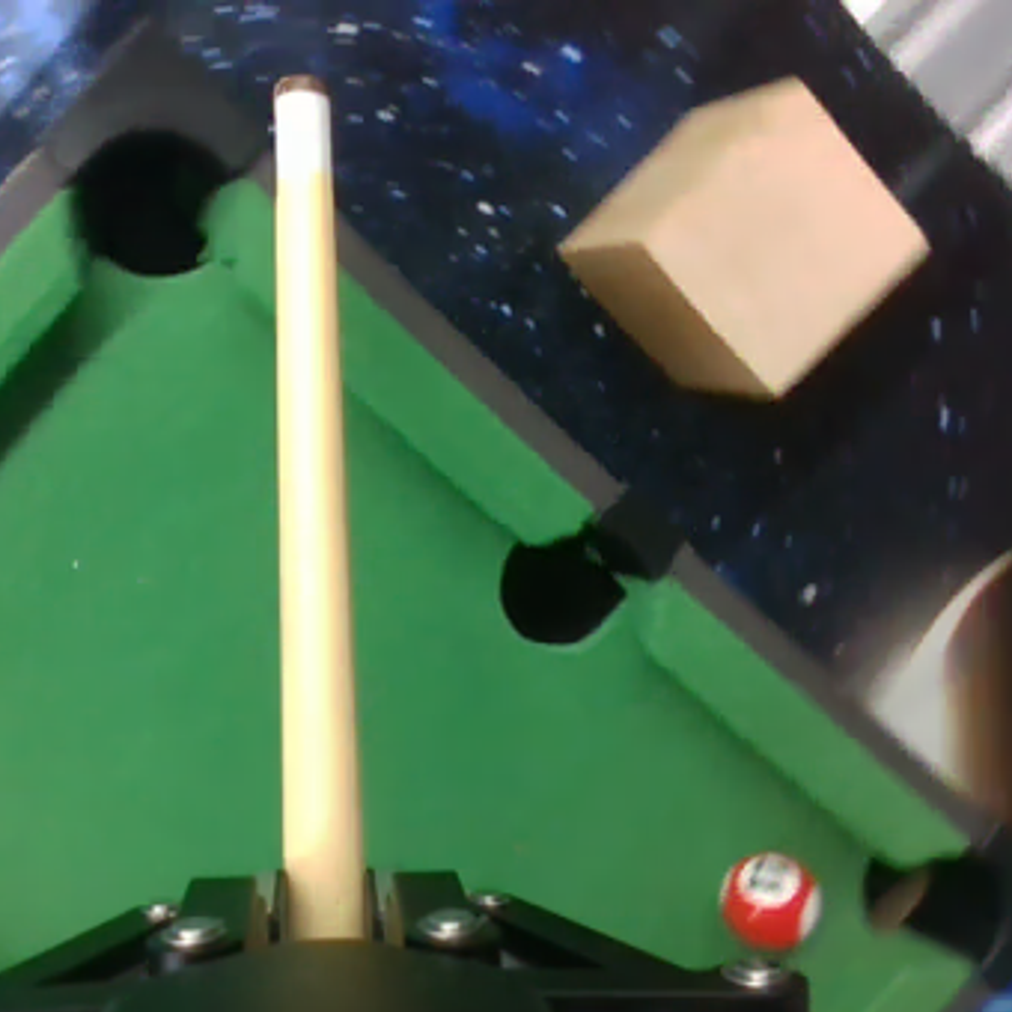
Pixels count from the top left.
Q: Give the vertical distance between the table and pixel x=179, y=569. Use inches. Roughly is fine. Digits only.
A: 2
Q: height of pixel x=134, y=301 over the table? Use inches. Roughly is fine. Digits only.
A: 2
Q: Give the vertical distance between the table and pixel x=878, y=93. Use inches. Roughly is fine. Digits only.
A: 0
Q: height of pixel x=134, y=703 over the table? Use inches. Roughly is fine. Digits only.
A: 2
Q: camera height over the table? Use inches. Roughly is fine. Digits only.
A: 15
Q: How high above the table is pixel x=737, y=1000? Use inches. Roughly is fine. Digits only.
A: 11
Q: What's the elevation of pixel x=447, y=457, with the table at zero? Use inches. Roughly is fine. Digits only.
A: 3
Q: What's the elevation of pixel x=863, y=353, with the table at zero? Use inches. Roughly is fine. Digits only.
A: 0
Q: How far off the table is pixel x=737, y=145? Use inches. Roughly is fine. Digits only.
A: 2
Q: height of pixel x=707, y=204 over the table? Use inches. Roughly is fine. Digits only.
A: 2
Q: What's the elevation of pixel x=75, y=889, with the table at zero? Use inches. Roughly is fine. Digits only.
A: 2
